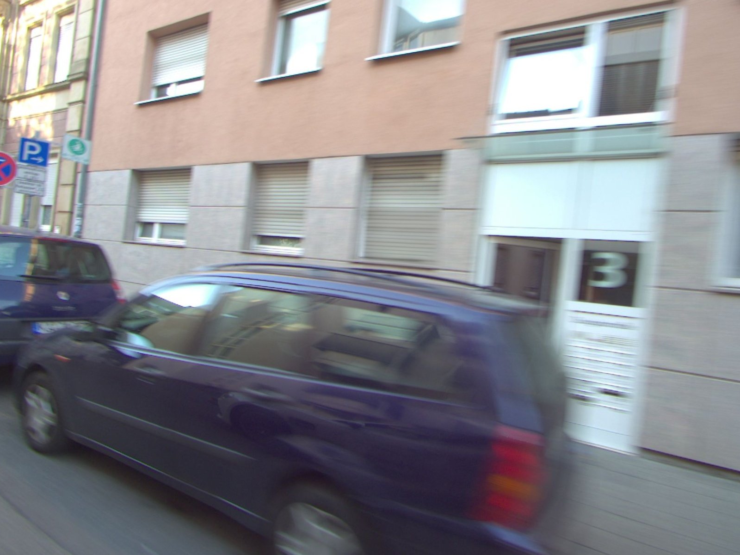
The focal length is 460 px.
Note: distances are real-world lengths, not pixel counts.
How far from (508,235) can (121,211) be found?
317 inches

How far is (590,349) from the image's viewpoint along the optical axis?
4736 mm

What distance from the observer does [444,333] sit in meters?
2.00

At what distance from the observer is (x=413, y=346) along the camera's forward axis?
9.59ft

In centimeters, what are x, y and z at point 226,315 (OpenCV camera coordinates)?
(-83, 21, 268)

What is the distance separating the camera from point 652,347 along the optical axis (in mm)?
4382

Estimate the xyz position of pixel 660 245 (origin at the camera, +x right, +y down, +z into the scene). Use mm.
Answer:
(2867, -300, 4399)

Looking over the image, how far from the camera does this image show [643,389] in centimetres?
444

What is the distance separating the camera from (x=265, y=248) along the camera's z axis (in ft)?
25.4

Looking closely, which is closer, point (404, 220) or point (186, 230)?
point (404, 220)

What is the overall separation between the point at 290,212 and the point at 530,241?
3.82 meters

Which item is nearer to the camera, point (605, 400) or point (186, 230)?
point (605, 400)

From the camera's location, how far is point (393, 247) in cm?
635

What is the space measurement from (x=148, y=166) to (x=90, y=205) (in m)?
2.16

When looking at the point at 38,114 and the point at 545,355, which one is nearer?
the point at 545,355

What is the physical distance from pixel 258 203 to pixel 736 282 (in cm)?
657

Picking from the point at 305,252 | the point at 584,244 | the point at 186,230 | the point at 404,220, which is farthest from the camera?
the point at 186,230

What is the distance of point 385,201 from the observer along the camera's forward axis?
640cm

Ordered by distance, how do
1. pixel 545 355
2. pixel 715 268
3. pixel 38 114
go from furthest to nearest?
pixel 38 114 → pixel 715 268 → pixel 545 355

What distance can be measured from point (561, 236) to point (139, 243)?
8.24 m

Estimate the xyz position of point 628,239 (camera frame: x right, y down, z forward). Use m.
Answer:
(2.68, -0.38, 4.63)

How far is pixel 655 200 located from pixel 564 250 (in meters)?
1.10

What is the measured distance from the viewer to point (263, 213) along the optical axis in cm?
770
